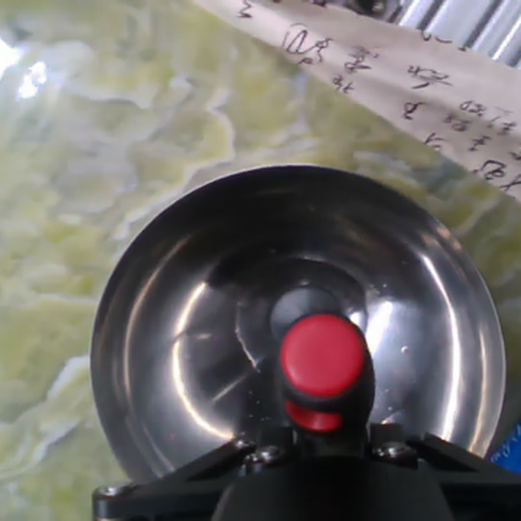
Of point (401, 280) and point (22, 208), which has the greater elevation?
Of point (401, 280) and point (22, 208), point (401, 280) is higher.
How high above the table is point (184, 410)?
Relative to the table, the height of point (184, 410) is 11 cm.
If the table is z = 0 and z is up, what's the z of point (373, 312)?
Relative to the table, the height of point (373, 312) is 2 cm.
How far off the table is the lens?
The lens's height over the table is 55 cm.
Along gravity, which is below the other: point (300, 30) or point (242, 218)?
The one that's lower is point (300, 30).
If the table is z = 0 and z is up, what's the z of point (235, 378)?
Relative to the table, the height of point (235, 378) is 9 cm.
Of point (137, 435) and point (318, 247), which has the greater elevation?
The one that's higher is point (137, 435).
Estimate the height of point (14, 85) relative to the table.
Point (14, 85) is 0 cm above the table.
